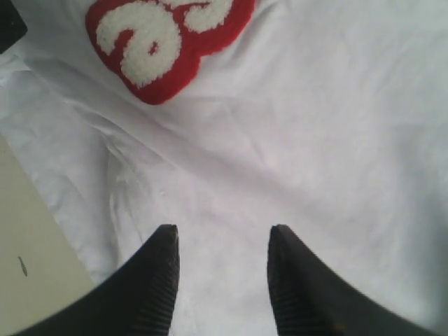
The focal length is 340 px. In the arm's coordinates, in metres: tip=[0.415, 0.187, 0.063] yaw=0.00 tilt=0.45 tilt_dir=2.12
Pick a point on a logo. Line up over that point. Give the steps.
Logo: pixel (164, 42)
Where the gripper would land: (248, 218)
Error right in the picture ≈ -0.046 m
Error up in the picture ≈ 0.092 m
Picture right, in the arm's axes = (cos(yaw), sin(yaw)) = (cos(0.00), sin(0.00)) = (1.000, 0.000)
Picture up, in the arm's axes = (-sin(yaw), cos(yaw)) = (0.000, 1.000)
Move = error right · picture right + error up · picture up = -0.046 · (1.000, 0.000) + 0.092 · (0.000, 1.000) = (-0.046, 0.092) m
Target = tip + move = (0.415, 0.187) + (-0.046, 0.092) = (0.369, 0.279) m
Distance to move = √((-0.046)² + 0.092²) = 0.103 m
Lined up before the move (within 0.02 m)? 0.103 ≥ 0.02, so no
